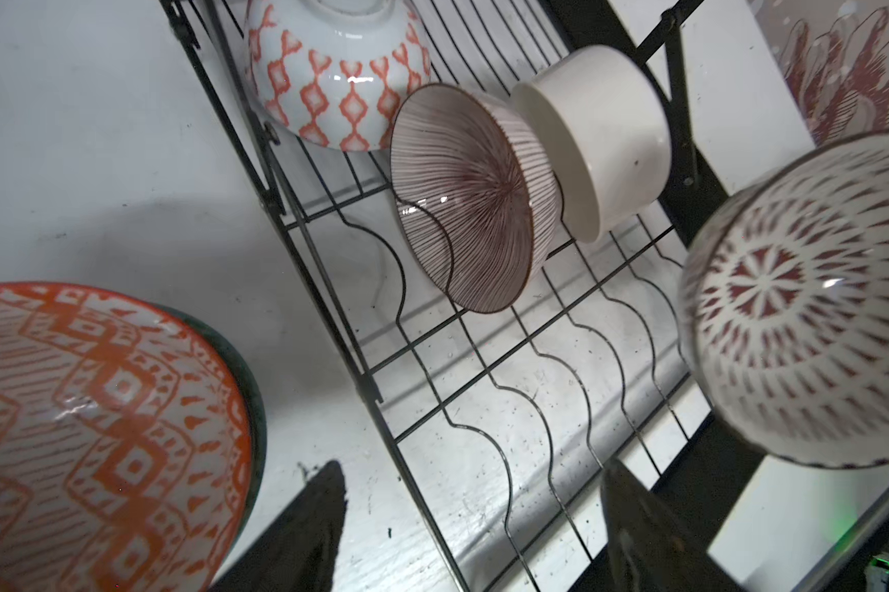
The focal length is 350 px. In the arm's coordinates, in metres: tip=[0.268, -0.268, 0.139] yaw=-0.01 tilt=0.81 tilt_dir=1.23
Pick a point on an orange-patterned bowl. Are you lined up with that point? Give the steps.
Orange-patterned bowl: pixel (116, 435)
Where the gripper would land, going straight down: (399, 428)
Offset right in the image ≈ -0.120 m
Offset up in the image ≈ 0.005 m, after correcting for the viewing angle (in raw pixels, the point is below the landing spot)
Image right, in the arm's axes = (cos(yaw), sin(yaw)) = (cos(-0.01), sin(-0.01)) = (1.000, -0.010)
Image up, in the arm's axes = (-sin(yaw), cos(yaw)) = (0.010, 1.000)
Move = offset right × image right + offset up × image up = -0.120 × (1.000, -0.010) + 0.005 × (0.010, 1.000) = (-0.120, 0.006) m
Goal = tip + move = (0.268, -0.268) + (-0.120, 0.006) = (0.148, -0.262) m
Length of the move = √((-0.120)² + 0.006²) = 0.120 m
Lined up (within 0.02 m)? 0.120 ≥ 0.02, so no
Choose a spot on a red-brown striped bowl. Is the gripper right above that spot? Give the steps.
Red-brown striped bowl: pixel (478, 198)
Where the gripper would land, going straight down: (399, 428)
Offset right in the image ≈ 0.039 m
Offset up in the image ≈ 0.132 m
Image right, in the arm's axes = (cos(yaw), sin(yaw)) = (cos(-0.01), sin(-0.01)) = (1.000, -0.010)
Image up, in the arm's axes = (-sin(yaw), cos(yaw)) = (0.010, 1.000)
Move = offset right × image right + offset up × image up = 0.039 × (1.000, -0.010) + 0.132 × (0.010, 1.000) = (0.040, 0.132) m
Goal = tip + move = (0.268, -0.268) + (0.040, 0.132) = (0.308, -0.136) m
Length of the move = √(0.040² + 0.132²) = 0.138 m
Lined up (within 0.02 m)? 0.138 ≥ 0.02, so no
